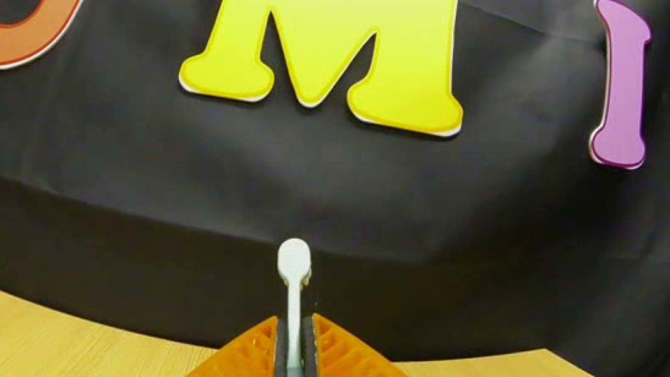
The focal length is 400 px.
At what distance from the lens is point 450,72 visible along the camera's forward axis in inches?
16.99

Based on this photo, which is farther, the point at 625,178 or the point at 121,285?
the point at 625,178

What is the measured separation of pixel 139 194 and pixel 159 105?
0.350 feet

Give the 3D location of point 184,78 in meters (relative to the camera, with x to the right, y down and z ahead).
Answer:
(-0.158, -0.130, 0.375)

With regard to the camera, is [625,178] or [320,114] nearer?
[320,114]

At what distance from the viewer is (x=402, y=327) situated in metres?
0.43

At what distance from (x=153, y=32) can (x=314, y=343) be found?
404mm

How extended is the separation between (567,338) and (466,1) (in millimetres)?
573

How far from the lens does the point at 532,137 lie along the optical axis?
45.3 cm

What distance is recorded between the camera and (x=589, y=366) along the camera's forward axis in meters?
0.50

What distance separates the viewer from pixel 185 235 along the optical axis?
0.37 meters

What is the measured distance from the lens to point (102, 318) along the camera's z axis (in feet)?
1.19

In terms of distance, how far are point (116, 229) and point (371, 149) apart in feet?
0.93

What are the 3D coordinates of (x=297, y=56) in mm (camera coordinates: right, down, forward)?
(-39, -161, 398)

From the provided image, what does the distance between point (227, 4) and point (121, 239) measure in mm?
315

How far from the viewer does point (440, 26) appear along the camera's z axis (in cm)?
42.9

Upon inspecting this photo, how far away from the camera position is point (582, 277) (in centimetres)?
47.4

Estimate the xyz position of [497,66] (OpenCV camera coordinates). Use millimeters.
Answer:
(210, -170, 444)

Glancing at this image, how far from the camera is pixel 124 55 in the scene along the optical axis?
1.182 ft

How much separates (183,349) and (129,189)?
8.20 inches
